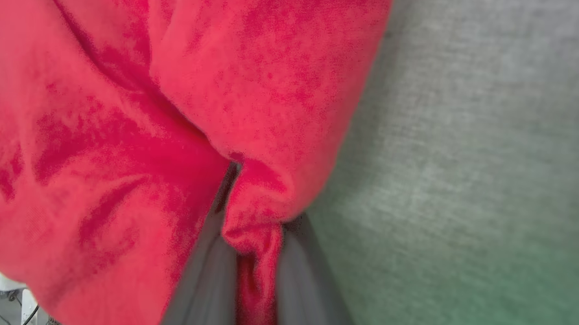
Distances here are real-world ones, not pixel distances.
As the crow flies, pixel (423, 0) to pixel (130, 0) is 9.1 centimeters.
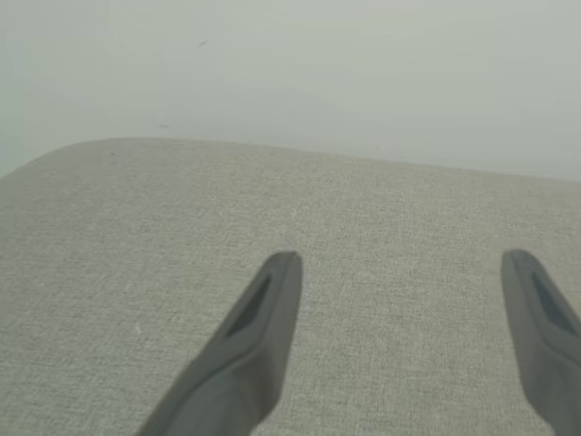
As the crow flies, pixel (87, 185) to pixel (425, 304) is 28.3 centimeters.
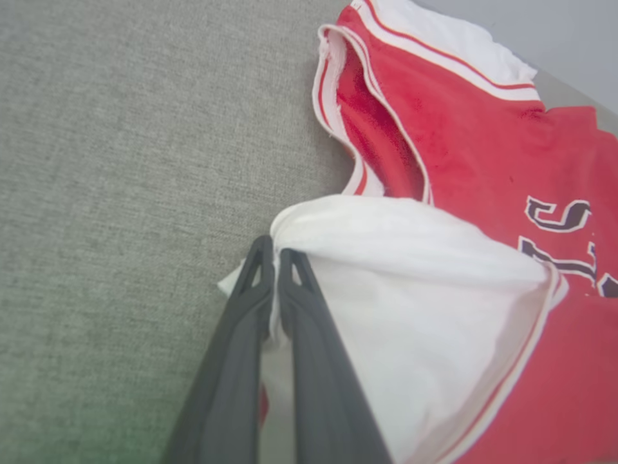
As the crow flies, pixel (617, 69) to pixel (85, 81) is 79.6 centimeters.
